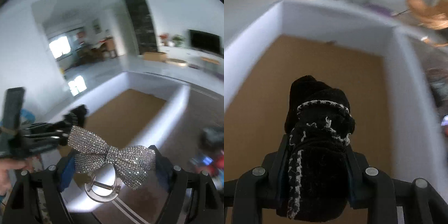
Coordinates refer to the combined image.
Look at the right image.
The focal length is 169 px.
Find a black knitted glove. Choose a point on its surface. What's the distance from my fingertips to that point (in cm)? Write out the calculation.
Where the fingertips would meet: at (312, 140), depth: about 13.1 cm
Black knitted glove: at (317, 114), depth: about 10.1 cm
Ahead = object depth - fingertip depth = 10.1 - 13.1 = -3.0 cm
Right of the fingertips: about 0.3 cm
Down from the fingertips: about -2.4 cm
Distance = sqrt(ahead^2 + right^2 + down^2) = sqrt((-3.0)^2 + 0.3^2 + (-2.4)^2) = 3.9 cm
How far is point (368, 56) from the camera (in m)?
0.42
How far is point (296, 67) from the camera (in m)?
0.36
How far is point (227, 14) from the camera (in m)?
1.73
